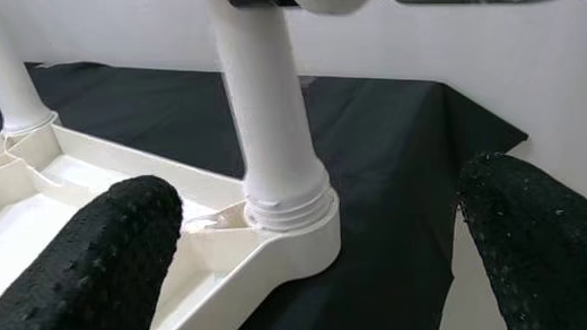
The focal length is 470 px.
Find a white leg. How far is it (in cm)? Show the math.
Position in the image: (285, 181)
Edge pixels: (232, 109), (302, 96)
Apparent size = sqrt((302 - 232)**2 + (109 - 96)**2) = 71 px
True size ~ 3.7 cm
Distance from the camera = focal length * true size / apparent size = 470 * 3.7 / 71 = 24.5 cm
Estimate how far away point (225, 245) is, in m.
0.268
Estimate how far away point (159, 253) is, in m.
0.088
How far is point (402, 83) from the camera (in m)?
0.490
